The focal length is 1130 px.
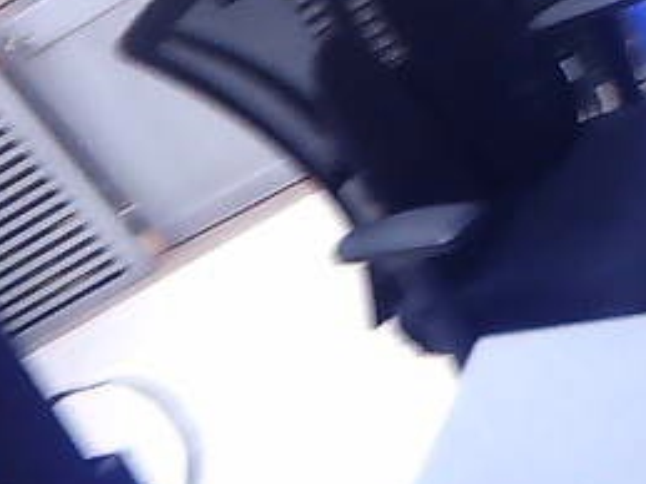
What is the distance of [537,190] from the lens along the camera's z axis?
1.71 m

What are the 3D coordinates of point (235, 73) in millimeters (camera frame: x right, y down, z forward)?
(-125, -244, 1664)

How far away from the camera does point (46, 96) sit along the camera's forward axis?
372.9 centimetres

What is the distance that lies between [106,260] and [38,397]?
133.09 inches

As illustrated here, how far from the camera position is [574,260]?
4.871 feet

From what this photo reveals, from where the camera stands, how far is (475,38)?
1.77 metres

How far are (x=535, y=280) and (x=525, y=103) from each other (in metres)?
0.38

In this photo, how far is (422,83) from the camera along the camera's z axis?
1.77 metres

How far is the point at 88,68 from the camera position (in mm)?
3679

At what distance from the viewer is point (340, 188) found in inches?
68.66

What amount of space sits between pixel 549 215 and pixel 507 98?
237mm

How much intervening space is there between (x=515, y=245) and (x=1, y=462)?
1120 mm

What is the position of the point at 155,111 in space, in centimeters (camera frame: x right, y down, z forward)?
(-53.1, -42.2, 372.2)

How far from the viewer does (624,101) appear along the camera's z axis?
1.79 metres

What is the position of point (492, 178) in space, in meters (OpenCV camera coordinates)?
(0.264, -0.099, 1.753)

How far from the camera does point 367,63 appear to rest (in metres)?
1.70

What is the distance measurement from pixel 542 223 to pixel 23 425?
1.15 m
